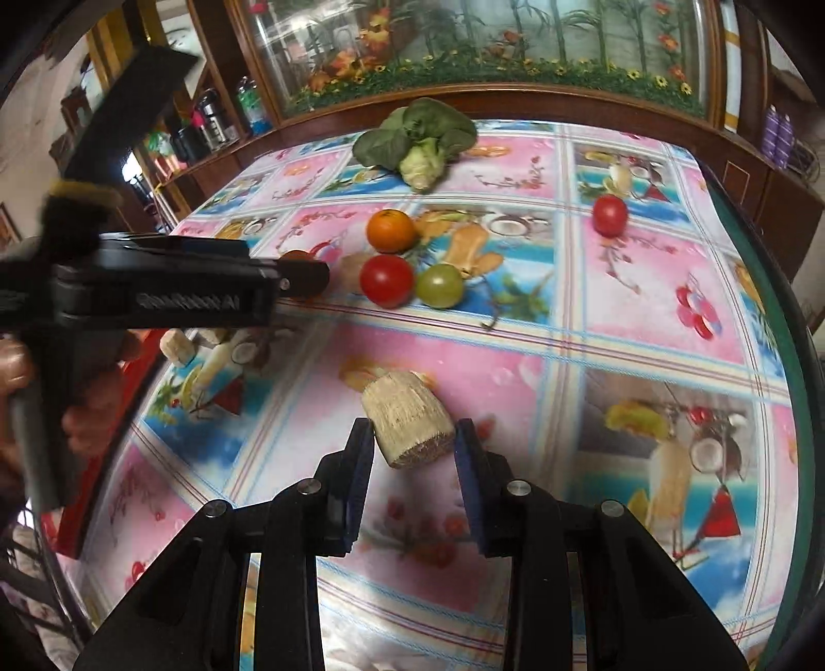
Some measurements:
Which way does the tomato at [388, 280] need to move relative to the camera to reach the beige cob-like chunk at [413, 427], farther or closer? closer
Tell me the move, in the camera's own directions (left/right, up/down, forward/back), that brings the beige cob-like chunk at [413, 427] to where the orange at [391, 232] is. left 14 millimetres / up 105 millimetres / forward 101 millimetres
Considering only the image's vertical axis, to reach the tomato at [388, 280], which way does the beige cob-like chunk at [413, 427] need to move? up
Is a gripper opening of 20 millimetres too small to fit around the tomato at [388, 280]? yes
